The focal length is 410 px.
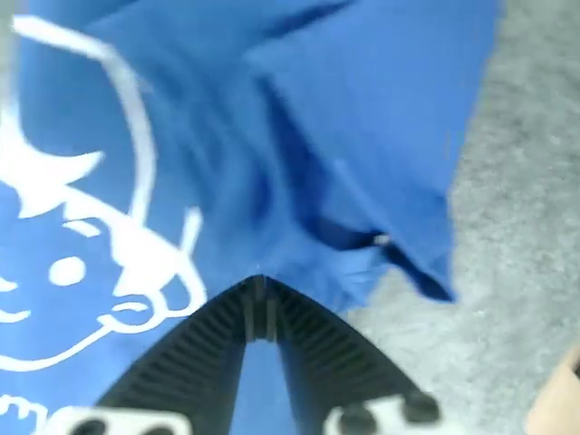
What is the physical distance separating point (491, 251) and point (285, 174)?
8.7 centimetres

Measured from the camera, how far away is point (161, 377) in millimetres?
88

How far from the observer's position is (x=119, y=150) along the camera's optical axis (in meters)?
0.140

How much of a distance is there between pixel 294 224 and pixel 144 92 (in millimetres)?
65

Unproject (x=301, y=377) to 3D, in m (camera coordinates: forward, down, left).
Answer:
(0.090, 0.035, -0.003)

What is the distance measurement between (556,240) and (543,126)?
0.143 ft

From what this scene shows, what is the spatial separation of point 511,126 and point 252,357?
13.8 centimetres

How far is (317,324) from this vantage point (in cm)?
10.7

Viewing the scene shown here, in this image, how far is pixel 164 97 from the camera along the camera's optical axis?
0.133 metres

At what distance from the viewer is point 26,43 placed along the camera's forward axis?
0.121 metres

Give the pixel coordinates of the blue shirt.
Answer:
[362,109]

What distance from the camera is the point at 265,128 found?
0.443 feet

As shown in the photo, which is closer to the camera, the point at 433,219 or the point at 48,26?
the point at 48,26

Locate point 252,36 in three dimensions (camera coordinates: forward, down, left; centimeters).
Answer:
(12.2, -5.4, 1.1)

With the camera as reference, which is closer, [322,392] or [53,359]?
[322,392]

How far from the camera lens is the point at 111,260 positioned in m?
0.159

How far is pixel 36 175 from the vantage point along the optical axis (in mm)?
139

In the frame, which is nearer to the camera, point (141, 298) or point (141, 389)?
point (141, 389)
